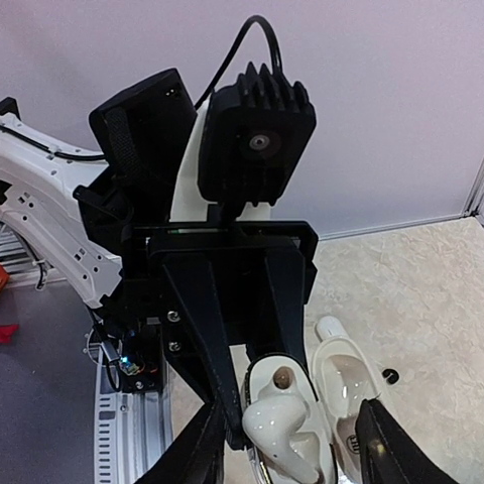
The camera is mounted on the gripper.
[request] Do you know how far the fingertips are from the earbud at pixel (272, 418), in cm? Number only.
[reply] 0.9
